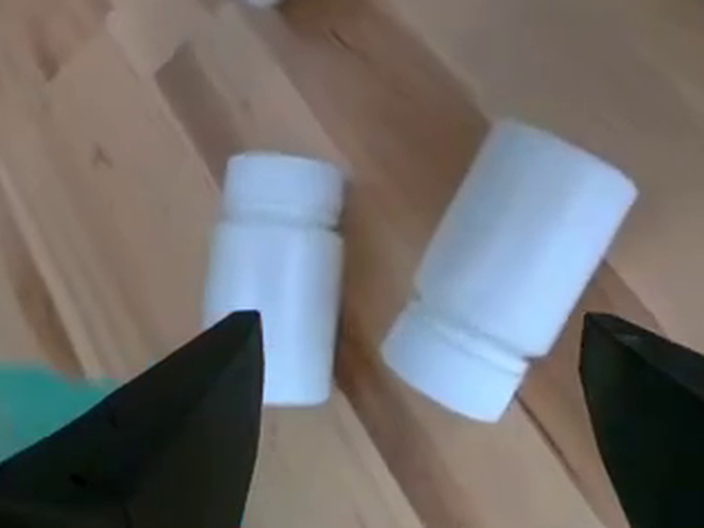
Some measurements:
> need width of the white cap at column 279, row 188
1.9 centimeters
> I want to know how far the bottle at column 275, row 261 is from the white cap at column 279, row 188.
2.1 centimeters
> How far from the camera would you say the white cap at column 279, row 188 is?
20.6 centimeters
> i need the depth for the bottle at column 275, row 261
20.3 centimeters
> Need the white cap at column 279, row 188's length.
3.5 centimeters
